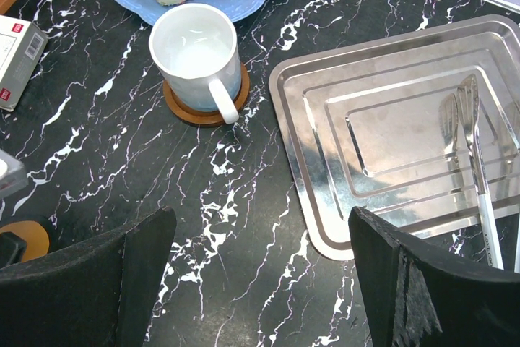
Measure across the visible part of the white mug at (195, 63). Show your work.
Real span ~ 8.4 cm
Edge pixels: (156, 63), (240, 63)
Span in pixels = 240 - 156 = 84 px
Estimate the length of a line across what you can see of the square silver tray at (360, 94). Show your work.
Real span ~ 25.7 cm
Edge pixels: (394, 36), (447, 231)
Span in pixels = sqrt((447 - 394)**2 + (231 - 36)**2) = 202 px
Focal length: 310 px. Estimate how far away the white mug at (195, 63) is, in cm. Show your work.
Distance from the camera = focal length * real span / span in pixels = 310 * 8.4 / 84 = 31.0 cm
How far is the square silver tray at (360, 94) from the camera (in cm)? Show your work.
Distance from the camera = focal length * real span / span in pixels = 310 * 25.7 / 202 = 39.4 cm
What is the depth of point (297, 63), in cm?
40.3
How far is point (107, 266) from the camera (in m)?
0.091
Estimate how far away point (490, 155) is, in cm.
38.3
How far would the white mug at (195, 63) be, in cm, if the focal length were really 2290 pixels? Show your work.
Distance from the camera = focal length * real span / span in pixels = 2290 * 8.4 / 84 = 229.0 cm
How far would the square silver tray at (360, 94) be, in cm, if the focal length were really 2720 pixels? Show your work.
Distance from the camera = focal length * real span / span in pixels = 2720 * 25.7 / 202 = 346.1 cm
